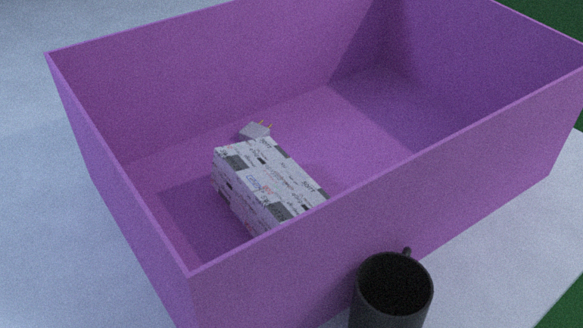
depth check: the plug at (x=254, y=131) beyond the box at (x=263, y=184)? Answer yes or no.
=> Yes
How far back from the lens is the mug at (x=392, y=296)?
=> 61.9 cm
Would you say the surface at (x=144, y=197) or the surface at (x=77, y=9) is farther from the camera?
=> The surface at (x=77, y=9)
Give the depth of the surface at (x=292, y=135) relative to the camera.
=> 85.7 cm
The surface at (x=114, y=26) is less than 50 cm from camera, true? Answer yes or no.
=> No
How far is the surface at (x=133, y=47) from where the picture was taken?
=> 69.4 cm
